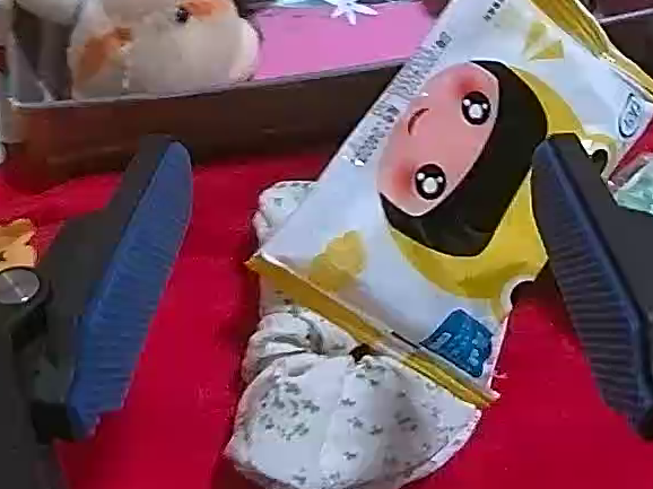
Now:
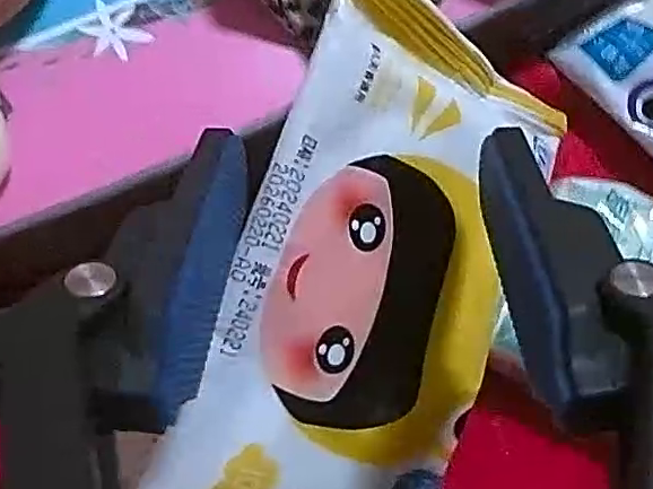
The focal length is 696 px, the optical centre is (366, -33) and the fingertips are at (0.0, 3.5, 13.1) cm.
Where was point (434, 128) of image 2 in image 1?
[541, 55]
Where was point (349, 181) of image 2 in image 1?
[469, 71]
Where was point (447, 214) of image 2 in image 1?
[540, 120]
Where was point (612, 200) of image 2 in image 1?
out of view
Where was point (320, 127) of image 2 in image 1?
[455, 30]
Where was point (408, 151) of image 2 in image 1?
[518, 66]
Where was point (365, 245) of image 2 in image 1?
[472, 119]
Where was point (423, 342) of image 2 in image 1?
[501, 208]
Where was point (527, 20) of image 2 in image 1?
out of view
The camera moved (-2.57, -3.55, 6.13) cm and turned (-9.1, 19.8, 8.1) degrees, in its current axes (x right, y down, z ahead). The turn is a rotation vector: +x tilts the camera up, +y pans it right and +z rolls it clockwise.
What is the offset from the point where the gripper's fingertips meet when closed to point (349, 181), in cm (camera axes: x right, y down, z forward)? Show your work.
Match in image 1: (469, 71)
Lens distortion: small
With the camera's turn undone = (469, 71) rotated by (9.1, -19.8, -8.1) degrees = (232, -39)
Parallax in y = -39 - 181 = -220 px
Pixels from centre = -39 - (-33) = -6 px
Depth = (focal length × move down - pixels from centre × move ahead) / parallax = (696 × (-3.55) - (-6) × 6.13) / (-220) = (-2470.8 - (-36.78)) / (-220) = -2434.02 / (-220) = 11.1 cm
Right of the camera = (x - centre x) × depth / focal length = (349 - 366) × 11.1 / 696 = -0.3 cm
Down from the camera = (y - centre y) × depth / focal length = (181 - (-33)) × 11.1 / 696 = 3.4 cm
From the fingertips = (right, down, depth) - fingertips = (-0.3, 3.4, 11.1) - (0.0, 3.5, 13.1) = (-0.3, -0.1, -2.0) cm
Between the fingers? yes
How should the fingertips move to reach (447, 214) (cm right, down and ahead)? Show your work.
Match in image 1: (540, 120)
Lens distortion: small
With the camera's turn undone = (540, 120) rotated by (9.1, -19.8, -8.1) degrees = (306, -4)
Parallax in y = -4 - 214 = -218 px
Pixels from centre = -4 - (-33) = 29 px
Depth = (focal length × move down - pixels from centre × move ahead) / parallax = (696 × (-3.55) - 29 × 6.13) / (-218) = (-2470.8 - 177.77) / (-218) = -2648.57 / (-218) = 12.1 cm
Right of the camera ≈ 1.5 cm
Down from the camera ≈ 4.5 cm
From the fingertips = (right, down, depth) - fingertips = (1.5, 4.5, 12.1) - (0.0, 3.5, 13.1) = (1.5, 1.0, -1.0) cm
Between the fingers? yes
